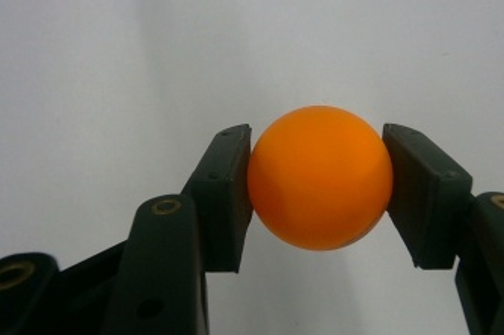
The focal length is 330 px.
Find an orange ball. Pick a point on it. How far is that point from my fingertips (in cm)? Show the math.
Where the fingertips would meet: pixel (319, 177), depth ≈ 11.2 cm
Orange ball: pixel (319, 168), depth ≈ 8.8 cm
Ahead = object depth − fingertip depth = 8.8 − 11.2 = -2.4 cm
Right of the fingertips ≈ -0.2 cm
Down from the fingertips ≈ -0.4 cm
Straight-line distance = √(ahead² + right² + down²) = √((-2.4)² + (-0.2)² + (-0.4)²) = 2.4 cm
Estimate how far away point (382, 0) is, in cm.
21.3
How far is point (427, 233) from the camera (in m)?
0.079
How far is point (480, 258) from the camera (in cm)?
6.9
